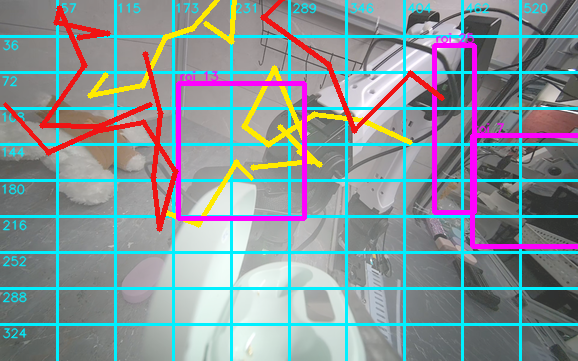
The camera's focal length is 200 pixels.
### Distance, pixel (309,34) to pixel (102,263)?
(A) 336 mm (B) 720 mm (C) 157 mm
B

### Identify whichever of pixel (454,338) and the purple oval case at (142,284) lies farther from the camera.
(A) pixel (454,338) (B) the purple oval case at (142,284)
A

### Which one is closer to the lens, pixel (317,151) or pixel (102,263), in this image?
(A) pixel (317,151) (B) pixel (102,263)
A

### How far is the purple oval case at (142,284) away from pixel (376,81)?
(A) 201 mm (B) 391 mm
B

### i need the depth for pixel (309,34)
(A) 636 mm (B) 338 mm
A

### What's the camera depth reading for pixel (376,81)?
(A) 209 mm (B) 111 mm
A

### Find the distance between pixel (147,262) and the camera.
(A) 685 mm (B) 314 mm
B

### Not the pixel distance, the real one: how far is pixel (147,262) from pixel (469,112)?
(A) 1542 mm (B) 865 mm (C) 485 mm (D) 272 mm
B

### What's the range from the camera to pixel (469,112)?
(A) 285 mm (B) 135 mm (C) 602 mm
C

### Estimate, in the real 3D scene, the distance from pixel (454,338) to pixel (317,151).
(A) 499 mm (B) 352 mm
A

